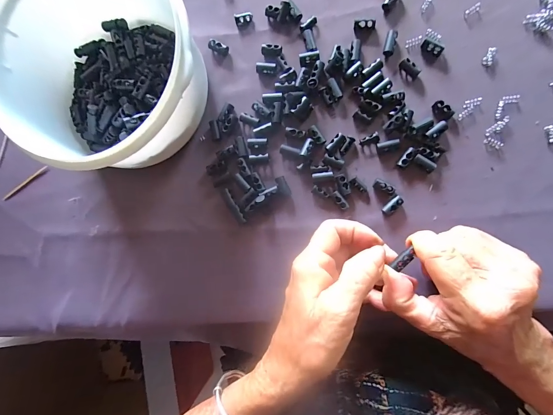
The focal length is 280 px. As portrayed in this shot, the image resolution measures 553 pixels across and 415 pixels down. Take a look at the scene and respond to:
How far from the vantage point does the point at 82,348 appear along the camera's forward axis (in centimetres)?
73.0

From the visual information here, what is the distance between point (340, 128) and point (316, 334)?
17.0cm

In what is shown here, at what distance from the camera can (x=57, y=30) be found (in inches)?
9.89

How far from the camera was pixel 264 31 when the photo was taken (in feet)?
0.850

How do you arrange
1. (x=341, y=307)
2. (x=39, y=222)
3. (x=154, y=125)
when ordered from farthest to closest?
(x=39, y=222) → (x=154, y=125) → (x=341, y=307)

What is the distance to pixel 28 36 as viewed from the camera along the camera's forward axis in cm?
23.2

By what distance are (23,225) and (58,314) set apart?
98 mm

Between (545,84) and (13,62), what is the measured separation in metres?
0.430

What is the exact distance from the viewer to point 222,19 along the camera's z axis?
0.261m

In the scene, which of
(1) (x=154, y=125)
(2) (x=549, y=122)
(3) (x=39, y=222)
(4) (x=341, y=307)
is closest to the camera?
(4) (x=341, y=307)

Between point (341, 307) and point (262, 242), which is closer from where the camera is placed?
point (341, 307)

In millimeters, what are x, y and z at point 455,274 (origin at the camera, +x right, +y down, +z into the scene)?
(111, 42, 174)

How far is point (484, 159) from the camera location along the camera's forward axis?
0.759 feet

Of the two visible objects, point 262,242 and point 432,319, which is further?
point 262,242

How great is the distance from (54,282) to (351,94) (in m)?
0.342

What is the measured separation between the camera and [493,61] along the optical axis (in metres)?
0.229

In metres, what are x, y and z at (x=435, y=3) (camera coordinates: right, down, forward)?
(0.136, -0.175, 0.238)

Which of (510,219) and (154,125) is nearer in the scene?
(154,125)

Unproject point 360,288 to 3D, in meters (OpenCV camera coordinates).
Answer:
(0.052, 0.050, 0.174)

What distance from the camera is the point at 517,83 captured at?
22.7cm

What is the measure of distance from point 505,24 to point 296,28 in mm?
172

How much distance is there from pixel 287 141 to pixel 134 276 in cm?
19.8

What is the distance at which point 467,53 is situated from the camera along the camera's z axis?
0.763 feet
